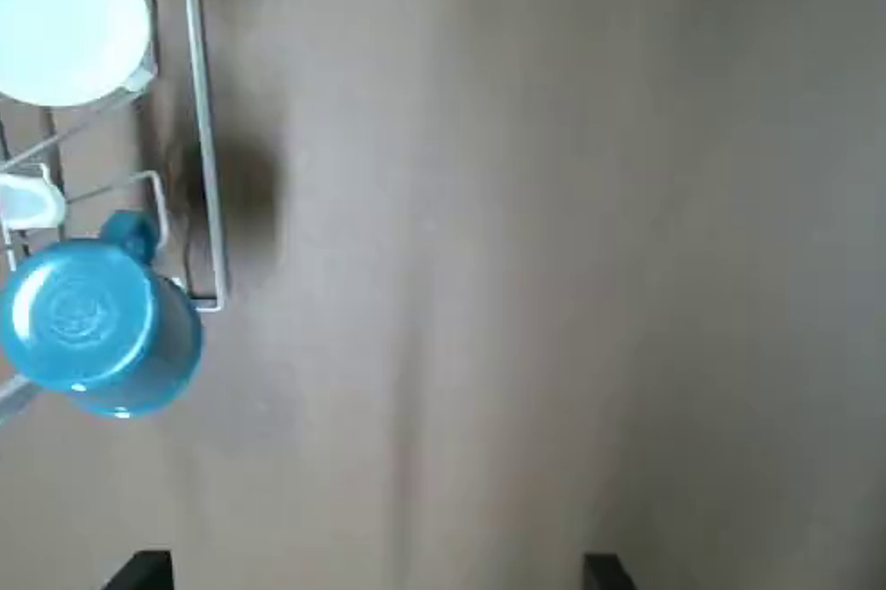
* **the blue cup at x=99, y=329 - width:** 75 mm.
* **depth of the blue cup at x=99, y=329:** 284 mm.
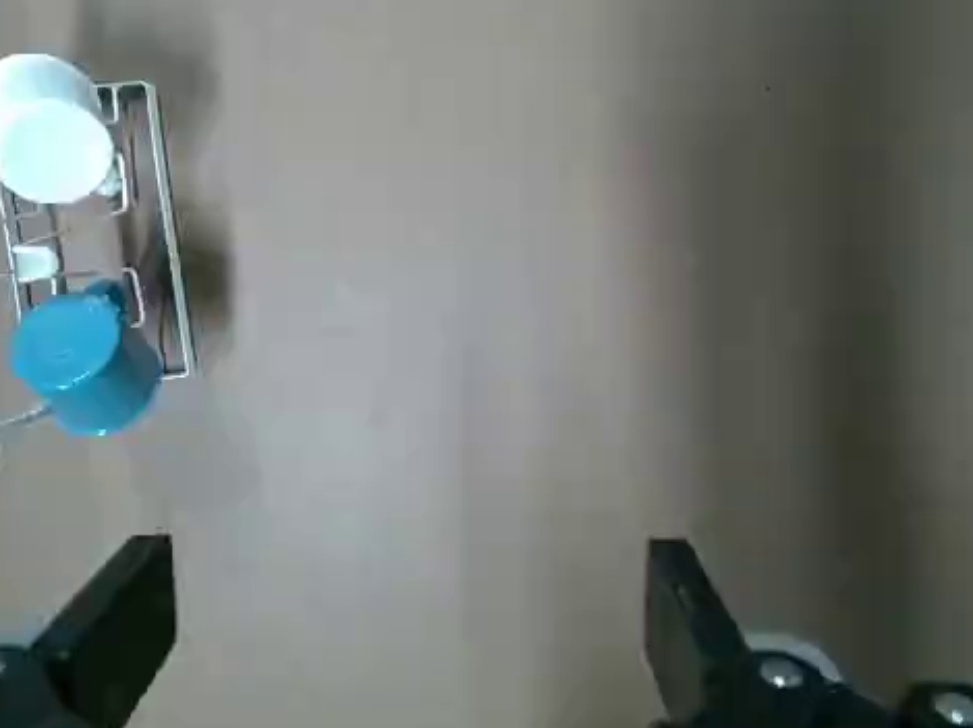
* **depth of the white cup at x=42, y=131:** 452 mm.
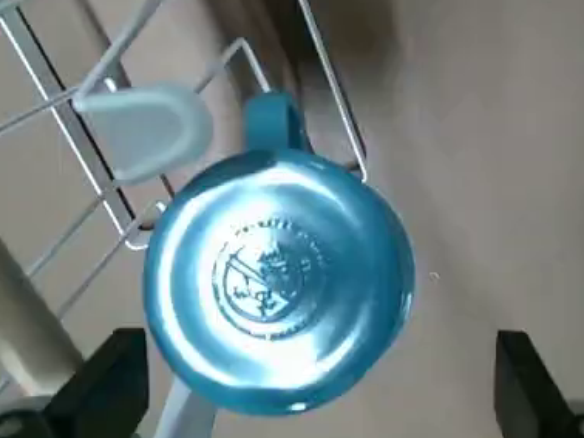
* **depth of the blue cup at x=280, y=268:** 148 mm.
